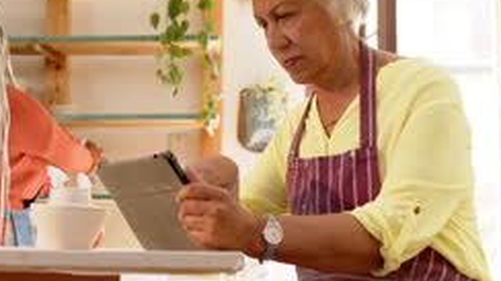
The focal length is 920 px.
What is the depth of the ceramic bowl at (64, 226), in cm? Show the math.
Opposite edges: (31, 217), (106, 218)
Real span ≈ 10.9 cm
Span in the image = √((106 - 31)² + (218 - 217)²) = 75 px
Depth = focal length · real span / span in the image = 920 · 10.9 / 75 = 133.7 cm
